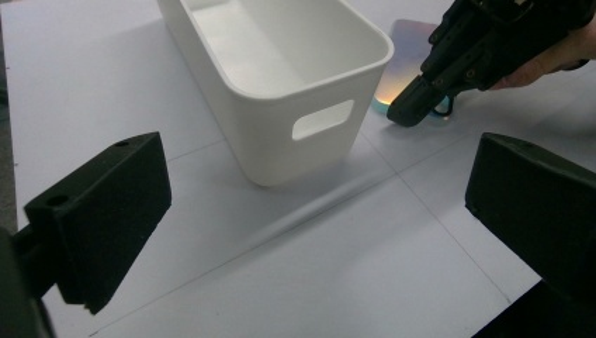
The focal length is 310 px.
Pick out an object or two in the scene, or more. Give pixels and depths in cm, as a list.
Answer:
- white bin (281, 78): 28.6 cm
- plate (406, 52): 32.1 cm

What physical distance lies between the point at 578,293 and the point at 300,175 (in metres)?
0.18

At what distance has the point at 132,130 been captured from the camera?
0.801 ft

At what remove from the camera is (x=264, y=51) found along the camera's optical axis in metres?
0.31

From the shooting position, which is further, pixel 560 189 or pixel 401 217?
pixel 401 217

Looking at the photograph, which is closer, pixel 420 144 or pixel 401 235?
pixel 401 235

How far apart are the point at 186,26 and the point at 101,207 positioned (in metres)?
0.17

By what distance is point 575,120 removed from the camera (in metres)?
0.27

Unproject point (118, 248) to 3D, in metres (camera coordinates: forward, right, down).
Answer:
(0.068, -0.040, 0.018)

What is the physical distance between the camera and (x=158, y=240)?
0.19 m

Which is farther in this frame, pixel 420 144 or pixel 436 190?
pixel 420 144

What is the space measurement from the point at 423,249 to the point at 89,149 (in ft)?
0.83

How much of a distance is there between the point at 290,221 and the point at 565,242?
15.7 cm

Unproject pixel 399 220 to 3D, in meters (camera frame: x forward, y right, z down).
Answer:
(0.211, 0.072, 0.036)

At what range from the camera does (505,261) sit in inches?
7.78

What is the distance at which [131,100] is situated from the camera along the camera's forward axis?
0.26m

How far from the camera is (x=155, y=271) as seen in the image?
0.599 feet

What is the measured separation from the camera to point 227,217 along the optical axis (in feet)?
0.68
